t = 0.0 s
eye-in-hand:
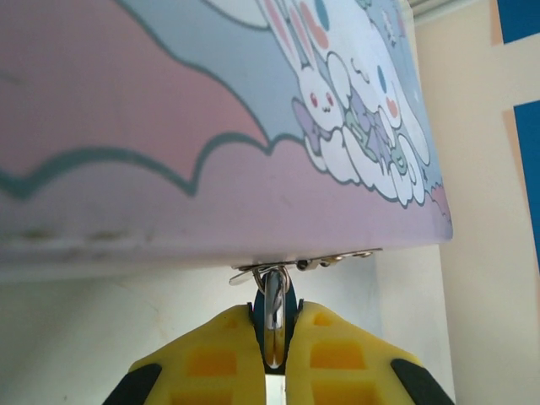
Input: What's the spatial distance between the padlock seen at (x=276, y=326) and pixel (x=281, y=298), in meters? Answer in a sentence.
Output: Going straight from the padlock seen at (x=276, y=326) to pixel (x=281, y=298) covers 0.006 metres.
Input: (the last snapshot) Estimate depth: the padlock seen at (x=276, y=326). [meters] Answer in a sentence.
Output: In camera coordinates, the padlock seen at (x=276, y=326) has a depth of 0.075 metres.
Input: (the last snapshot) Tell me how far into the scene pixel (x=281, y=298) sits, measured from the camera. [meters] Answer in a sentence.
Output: From where the picture was taken, pixel (x=281, y=298) is about 0.077 metres away.
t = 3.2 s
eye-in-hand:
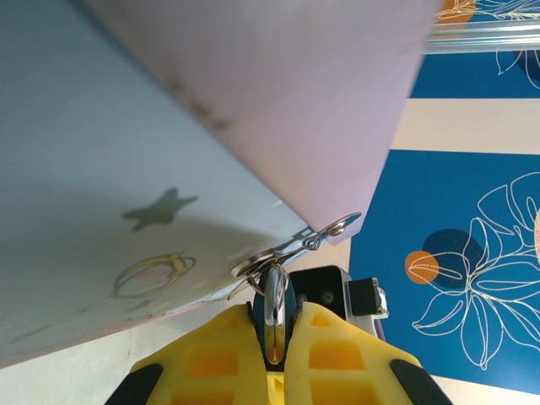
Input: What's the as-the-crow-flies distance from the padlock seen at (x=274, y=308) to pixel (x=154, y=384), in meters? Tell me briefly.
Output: Straight-line distance, the padlock seen at (x=274, y=308) to pixel (x=154, y=384): 0.028 metres.
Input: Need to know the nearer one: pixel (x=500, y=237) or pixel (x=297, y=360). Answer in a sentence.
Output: The nearer to the camera, of pixel (x=500, y=237) and pixel (x=297, y=360), is pixel (x=297, y=360).
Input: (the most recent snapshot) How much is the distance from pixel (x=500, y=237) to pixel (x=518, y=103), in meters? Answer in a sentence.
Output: The actual distance between pixel (x=500, y=237) and pixel (x=518, y=103) is close to 0.264 metres.
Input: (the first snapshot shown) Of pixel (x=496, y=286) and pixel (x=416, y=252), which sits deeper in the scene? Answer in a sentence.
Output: Of the pair pixel (x=496, y=286) and pixel (x=416, y=252), the one farther out is pixel (x=496, y=286).
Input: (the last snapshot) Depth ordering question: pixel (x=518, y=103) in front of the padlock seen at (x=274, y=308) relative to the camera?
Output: Nope
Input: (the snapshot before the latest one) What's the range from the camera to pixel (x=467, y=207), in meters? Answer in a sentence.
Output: Measured from the camera, pixel (x=467, y=207) is 0.556 metres away.
